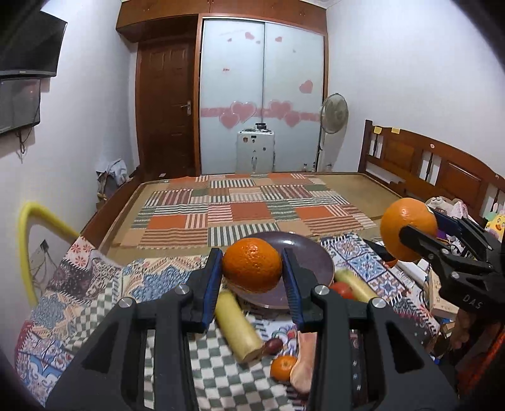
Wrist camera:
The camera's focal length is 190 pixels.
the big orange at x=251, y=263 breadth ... 34 mm
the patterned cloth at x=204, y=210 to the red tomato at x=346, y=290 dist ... 780 mm
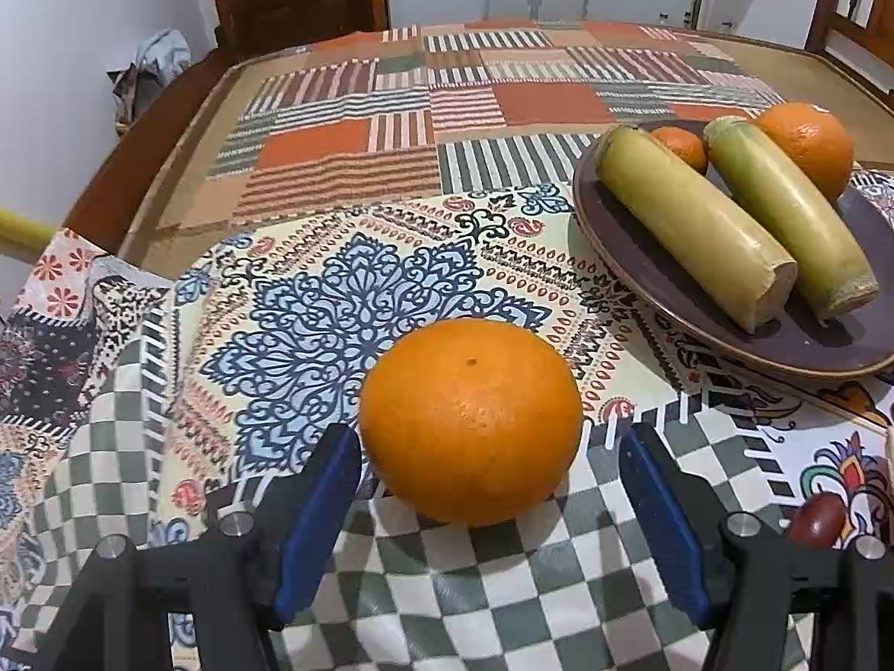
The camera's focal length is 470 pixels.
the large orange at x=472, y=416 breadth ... 59 mm
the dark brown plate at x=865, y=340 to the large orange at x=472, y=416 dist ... 174 mm
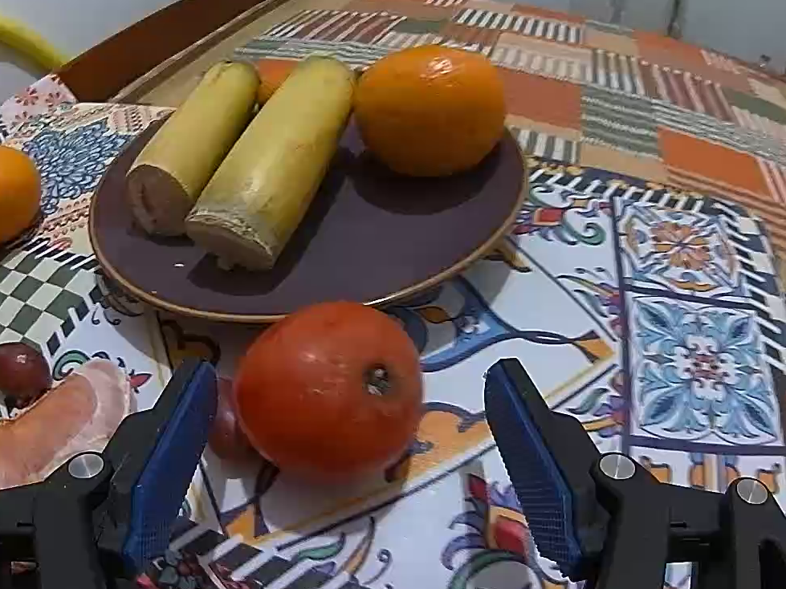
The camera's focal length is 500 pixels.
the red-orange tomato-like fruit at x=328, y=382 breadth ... 45 mm
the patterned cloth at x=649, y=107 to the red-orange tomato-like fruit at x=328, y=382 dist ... 802 mm
